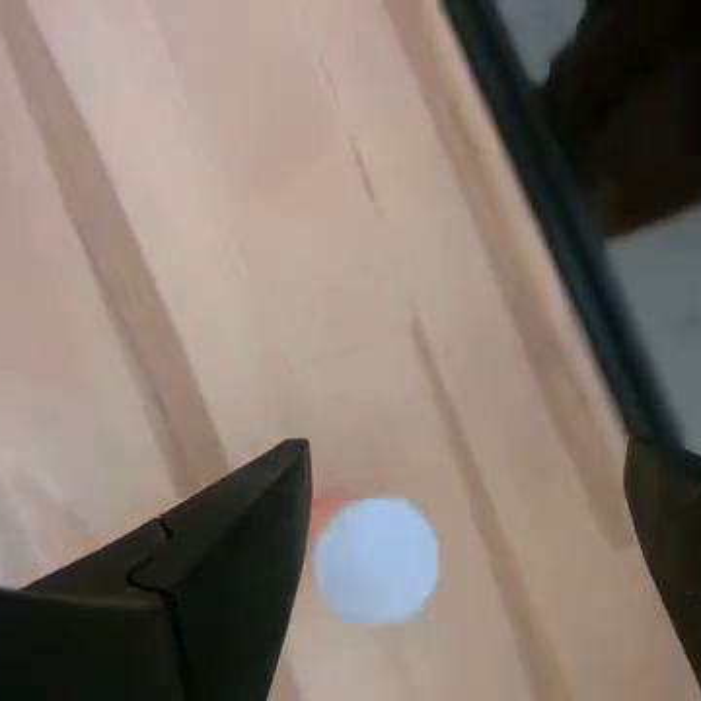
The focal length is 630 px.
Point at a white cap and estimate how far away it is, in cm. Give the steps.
Location: (376, 552)
Opposite edges: (375, 499), (375, 624)
Size in the image = 624 - 499 = 125 px
Actual size ≈ 2.5 cm
Distance = focal length * actual size / size in the image = 630 * 2.5 / 125 = 12.6 cm
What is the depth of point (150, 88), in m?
0.198
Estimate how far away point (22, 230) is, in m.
0.181
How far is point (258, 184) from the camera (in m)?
0.202
